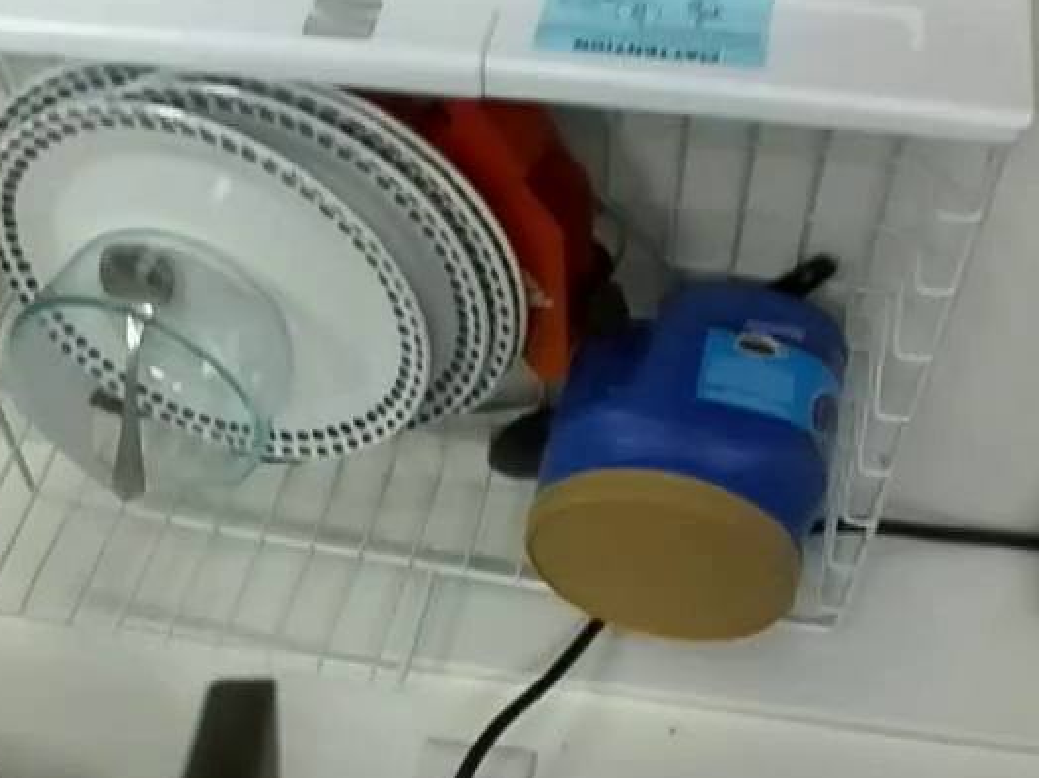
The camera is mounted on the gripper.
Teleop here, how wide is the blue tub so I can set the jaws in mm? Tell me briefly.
The true width of the blue tub is 151 millimetres.
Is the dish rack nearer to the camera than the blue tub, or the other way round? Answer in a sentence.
Of the blue tub and the dish rack, the camera is closer to the dish rack.
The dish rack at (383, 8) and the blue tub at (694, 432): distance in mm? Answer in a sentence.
Between the dish rack and the blue tub, the distance is 267 millimetres.
